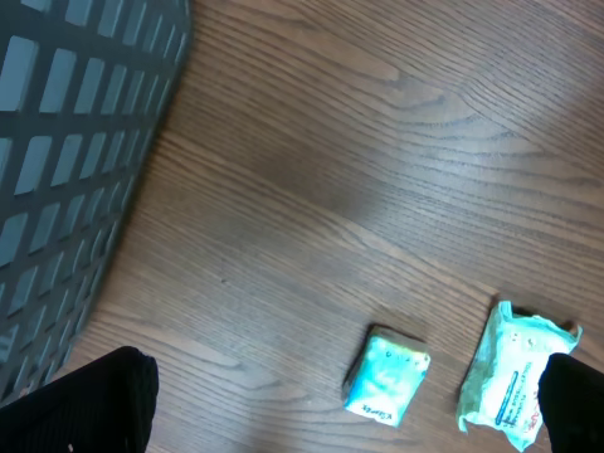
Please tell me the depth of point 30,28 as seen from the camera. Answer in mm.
approximately 145 millimetres
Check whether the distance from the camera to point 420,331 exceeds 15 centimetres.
yep
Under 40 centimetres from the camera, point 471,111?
yep
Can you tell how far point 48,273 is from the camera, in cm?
approximately 23.9 centimetres
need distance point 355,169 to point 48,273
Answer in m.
approximately 0.214 metres
